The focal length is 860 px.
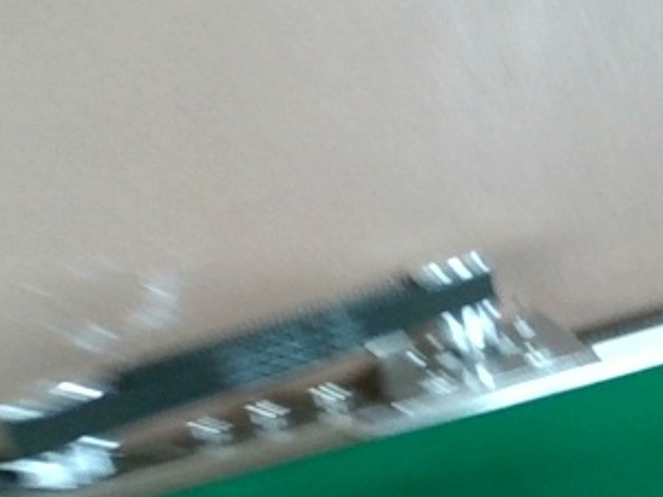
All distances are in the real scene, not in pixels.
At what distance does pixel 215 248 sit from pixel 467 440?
0.101 meters

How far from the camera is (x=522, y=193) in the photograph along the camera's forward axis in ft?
0.830

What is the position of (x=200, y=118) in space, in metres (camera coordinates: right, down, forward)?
(-0.037, -0.037, 0.251)

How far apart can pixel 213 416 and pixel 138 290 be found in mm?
66

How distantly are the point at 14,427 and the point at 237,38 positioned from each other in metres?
0.121

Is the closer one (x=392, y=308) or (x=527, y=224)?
(x=392, y=308)

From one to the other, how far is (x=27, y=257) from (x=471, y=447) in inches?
5.59

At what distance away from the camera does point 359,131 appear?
251 mm

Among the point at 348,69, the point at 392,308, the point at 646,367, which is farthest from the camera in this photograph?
the point at 348,69

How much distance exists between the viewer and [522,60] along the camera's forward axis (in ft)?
0.817

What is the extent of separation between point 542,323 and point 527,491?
6.8 cm

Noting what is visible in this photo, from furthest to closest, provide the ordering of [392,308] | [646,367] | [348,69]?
[348,69] → [392,308] → [646,367]

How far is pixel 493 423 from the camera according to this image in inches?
7.50

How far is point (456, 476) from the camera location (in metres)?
0.192

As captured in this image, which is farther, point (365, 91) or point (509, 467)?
point (365, 91)

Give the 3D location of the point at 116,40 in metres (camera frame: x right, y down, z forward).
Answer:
(-0.060, -0.057, 0.248)

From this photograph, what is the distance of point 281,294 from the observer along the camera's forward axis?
25.6 centimetres

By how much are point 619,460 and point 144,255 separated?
144 millimetres

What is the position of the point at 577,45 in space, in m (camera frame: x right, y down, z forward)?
(0.071, -0.059, 0.249)

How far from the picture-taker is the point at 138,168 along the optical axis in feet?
0.827

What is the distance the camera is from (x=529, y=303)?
0.257 metres

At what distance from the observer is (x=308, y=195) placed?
0.253m

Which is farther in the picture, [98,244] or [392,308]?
[98,244]
